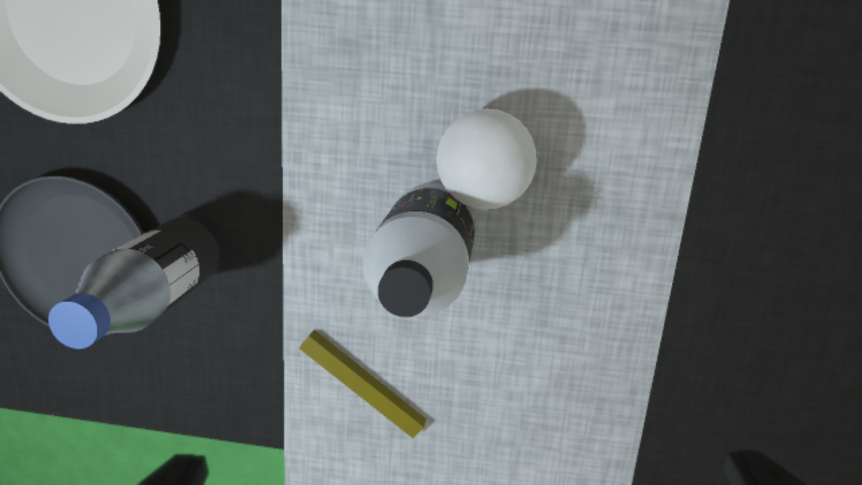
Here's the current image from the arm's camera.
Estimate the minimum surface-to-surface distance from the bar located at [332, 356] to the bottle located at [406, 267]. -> About 0.100 meters
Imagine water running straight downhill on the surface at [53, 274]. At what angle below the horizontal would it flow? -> About 0 degrees
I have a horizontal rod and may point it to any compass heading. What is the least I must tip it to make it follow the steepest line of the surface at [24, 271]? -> About 24 degrees
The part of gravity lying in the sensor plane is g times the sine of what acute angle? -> About 19 degrees
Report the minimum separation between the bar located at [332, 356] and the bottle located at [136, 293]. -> About 0.090 meters
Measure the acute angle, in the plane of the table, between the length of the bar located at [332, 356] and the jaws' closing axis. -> About 41 degrees
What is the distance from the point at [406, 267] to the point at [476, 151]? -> About 0.092 meters
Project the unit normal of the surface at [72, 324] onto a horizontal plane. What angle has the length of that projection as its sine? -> About 0 degrees
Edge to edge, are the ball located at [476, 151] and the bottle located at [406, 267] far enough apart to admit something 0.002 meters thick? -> Yes
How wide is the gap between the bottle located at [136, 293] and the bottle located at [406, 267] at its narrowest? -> About 0.133 meters
